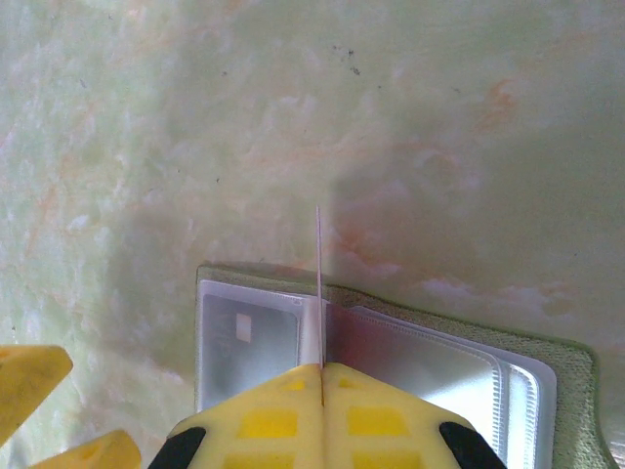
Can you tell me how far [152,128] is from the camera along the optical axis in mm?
200

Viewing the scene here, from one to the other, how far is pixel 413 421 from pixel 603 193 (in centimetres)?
8.0

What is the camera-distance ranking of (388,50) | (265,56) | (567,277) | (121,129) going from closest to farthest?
1. (567,277)
2. (388,50)
3. (265,56)
4. (121,129)

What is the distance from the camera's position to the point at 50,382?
0.194 metres

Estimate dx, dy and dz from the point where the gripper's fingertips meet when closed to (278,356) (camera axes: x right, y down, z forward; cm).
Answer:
(-1.7, 1.3, 6.2)

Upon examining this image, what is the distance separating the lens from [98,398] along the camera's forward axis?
244 mm

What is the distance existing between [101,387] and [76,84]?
19.5 centimetres

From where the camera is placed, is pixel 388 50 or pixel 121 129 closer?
pixel 388 50

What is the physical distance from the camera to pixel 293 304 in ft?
0.492

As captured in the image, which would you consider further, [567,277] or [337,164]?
[337,164]

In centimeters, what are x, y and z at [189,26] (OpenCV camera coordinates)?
(-6.0, -10.0, 18.1)

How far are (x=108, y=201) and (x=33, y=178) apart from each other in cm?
10.4

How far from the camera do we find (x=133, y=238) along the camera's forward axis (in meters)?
0.214

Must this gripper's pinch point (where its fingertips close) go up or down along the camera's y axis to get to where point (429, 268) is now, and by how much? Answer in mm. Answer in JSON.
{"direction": "up", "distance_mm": 26}

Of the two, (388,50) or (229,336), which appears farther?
(229,336)

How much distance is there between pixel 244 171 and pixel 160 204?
61mm

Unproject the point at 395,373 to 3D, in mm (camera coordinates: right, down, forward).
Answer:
(27, 46, 127)

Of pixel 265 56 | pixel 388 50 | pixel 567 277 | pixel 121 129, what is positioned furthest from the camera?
pixel 121 129

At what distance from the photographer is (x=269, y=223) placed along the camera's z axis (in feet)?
0.525

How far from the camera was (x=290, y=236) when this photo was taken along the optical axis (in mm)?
154

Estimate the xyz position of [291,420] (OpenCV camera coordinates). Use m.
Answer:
(-0.004, 0.034, 0.068)

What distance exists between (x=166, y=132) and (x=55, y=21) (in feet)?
0.474

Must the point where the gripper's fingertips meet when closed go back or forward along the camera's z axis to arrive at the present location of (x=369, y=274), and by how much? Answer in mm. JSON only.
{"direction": "forward", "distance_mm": 44}

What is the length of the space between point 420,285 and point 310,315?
0.042m

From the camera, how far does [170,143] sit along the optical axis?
19.2 cm

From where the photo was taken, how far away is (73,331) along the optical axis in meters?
0.258

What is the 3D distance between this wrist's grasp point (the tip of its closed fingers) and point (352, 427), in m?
0.027
